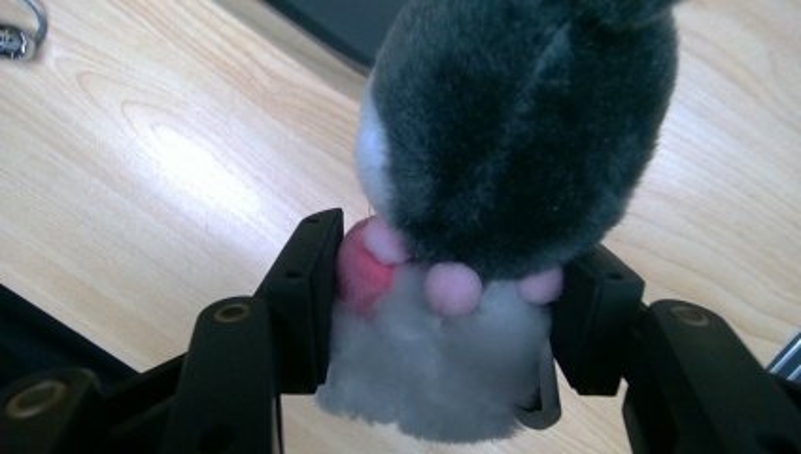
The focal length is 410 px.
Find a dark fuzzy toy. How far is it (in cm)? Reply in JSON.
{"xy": [524, 84], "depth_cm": 6.3}
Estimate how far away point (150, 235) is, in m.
0.246
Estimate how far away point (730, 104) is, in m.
0.225
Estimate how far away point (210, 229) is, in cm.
24.4
